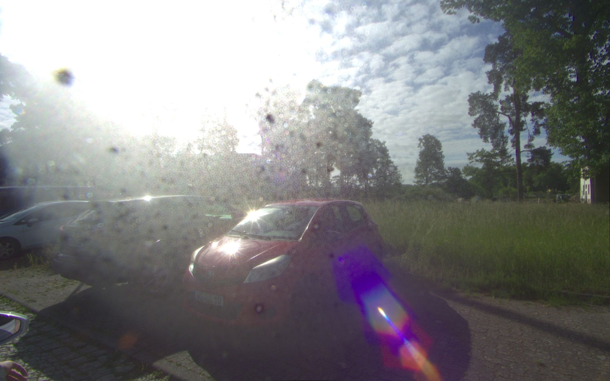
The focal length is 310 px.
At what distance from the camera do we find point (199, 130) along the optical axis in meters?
72.2

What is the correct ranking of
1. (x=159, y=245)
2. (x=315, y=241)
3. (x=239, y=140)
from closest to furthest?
1. (x=315, y=241)
2. (x=159, y=245)
3. (x=239, y=140)

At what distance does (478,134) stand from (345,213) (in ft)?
144

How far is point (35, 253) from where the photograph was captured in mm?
8162

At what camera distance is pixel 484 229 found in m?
6.46

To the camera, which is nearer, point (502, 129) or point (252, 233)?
point (252, 233)

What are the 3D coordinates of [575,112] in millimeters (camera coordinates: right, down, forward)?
(18729, -5581, 21652)

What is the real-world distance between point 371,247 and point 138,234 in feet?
12.4

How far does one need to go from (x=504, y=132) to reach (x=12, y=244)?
46541 millimetres

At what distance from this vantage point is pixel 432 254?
260 inches

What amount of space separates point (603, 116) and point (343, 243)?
24.2 meters

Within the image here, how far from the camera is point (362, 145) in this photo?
50.0 m

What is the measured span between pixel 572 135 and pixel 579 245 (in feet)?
73.3

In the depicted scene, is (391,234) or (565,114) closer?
(391,234)

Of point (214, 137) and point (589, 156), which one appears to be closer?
point (589, 156)

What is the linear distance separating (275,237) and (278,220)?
1.80 meters

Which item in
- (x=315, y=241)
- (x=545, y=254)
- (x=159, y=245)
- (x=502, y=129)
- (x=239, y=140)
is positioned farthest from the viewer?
(x=239, y=140)

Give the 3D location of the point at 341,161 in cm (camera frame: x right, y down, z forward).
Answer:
(716, -669, 6210)

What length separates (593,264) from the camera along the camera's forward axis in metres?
5.21

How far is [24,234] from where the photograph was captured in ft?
27.8

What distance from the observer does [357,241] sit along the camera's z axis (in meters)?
4.99

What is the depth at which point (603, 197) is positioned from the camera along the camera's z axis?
21.7 m

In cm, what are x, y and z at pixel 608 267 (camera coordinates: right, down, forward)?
(499, 113, 513)
